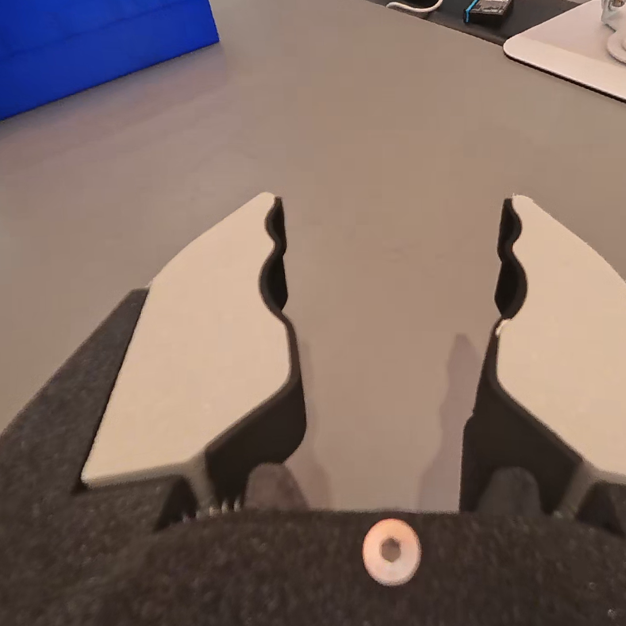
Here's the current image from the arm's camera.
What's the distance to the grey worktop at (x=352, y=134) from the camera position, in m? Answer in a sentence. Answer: The z-distance from the camera to the grey worktop at (x=352, y=134) is 0.34 m.
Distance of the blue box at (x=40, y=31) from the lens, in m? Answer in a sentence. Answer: The range from the camera to the blue box at (x=40, y=31) is 0.43 m.
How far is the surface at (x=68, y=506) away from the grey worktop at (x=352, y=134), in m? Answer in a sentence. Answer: Measured in 3D, the distance from the surface at (x=68, y=506) to the grey worktop at (x=352, y=134) is 0.32 m.
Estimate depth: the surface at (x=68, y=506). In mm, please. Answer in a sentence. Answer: The range from the camera to the surface at (x=68, y=506) is 68 mm.
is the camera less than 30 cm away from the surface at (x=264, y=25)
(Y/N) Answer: N
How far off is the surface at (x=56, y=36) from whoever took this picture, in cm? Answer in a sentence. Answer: Measured from the camera, the surface at (x=56, y=36) is 44 cm away.
